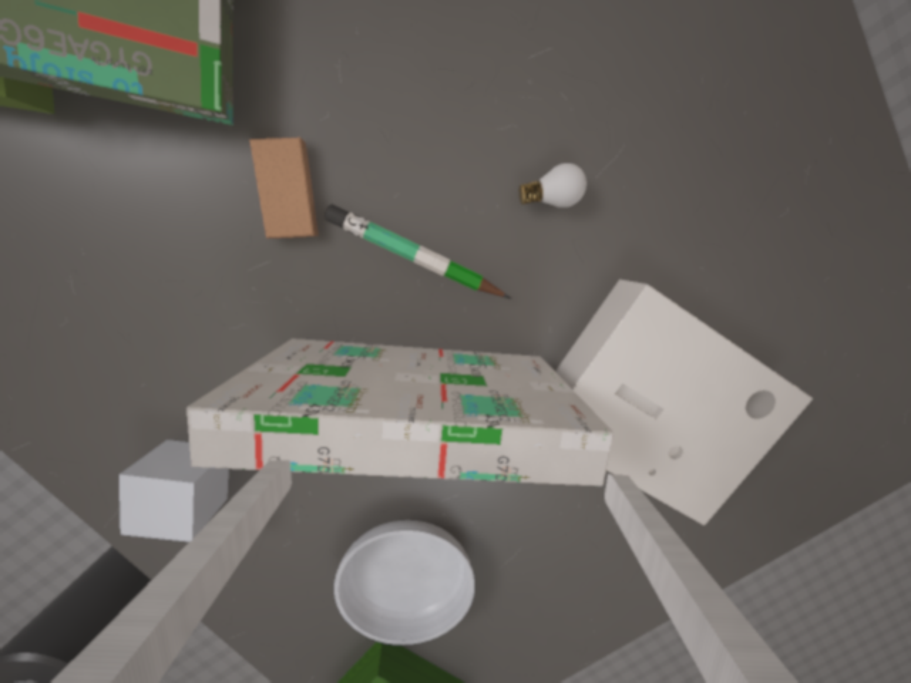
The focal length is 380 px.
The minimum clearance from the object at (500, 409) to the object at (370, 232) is 0.038m.
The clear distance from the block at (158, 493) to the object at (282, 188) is 0.148m.
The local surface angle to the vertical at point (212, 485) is 0°.
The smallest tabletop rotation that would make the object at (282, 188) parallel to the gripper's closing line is 84°.
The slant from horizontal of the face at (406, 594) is 0°.
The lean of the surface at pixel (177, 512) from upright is 90°.
